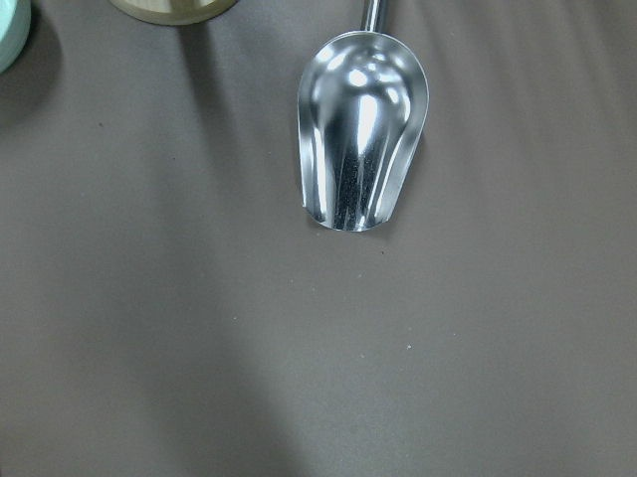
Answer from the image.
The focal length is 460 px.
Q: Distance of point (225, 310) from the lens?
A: around 37.0 cm
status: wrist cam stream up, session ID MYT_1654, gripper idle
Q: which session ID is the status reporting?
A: The session ID is MYT_1654.
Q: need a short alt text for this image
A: Shiny metal scoop on a grey surface
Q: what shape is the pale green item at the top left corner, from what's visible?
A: The visible part has a rounded, curved edge.
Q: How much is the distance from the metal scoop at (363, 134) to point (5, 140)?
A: around 28.7 cm
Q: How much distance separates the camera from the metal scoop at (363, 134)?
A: around 35.2 cm
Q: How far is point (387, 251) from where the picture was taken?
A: around 37.6 cm
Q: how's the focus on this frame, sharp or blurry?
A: Mostly sharp, slightly soft
